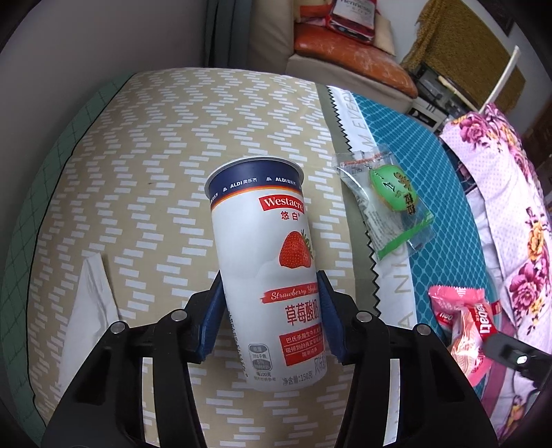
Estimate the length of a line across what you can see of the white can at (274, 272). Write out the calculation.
Physical size ≈ 4.3 cm
Edges: (222, 279), (314, 267)
Size in the image = sqrt((314 - 222)^2 + (279 - 267)^2) = 93 px
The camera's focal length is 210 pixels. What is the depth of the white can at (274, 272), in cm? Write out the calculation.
Distance from the camera = focal length * physical size / size in the image = 210 * 4.3 / 93 = 9.7 cm
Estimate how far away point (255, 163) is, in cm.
9.6
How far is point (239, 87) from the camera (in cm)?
21.6
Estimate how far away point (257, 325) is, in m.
0.082
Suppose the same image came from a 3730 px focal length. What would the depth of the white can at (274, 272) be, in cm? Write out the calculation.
Distance from the camera = focal length * physical size / size in the image = 3730 * 4.3 / 93 = 172.5 cm
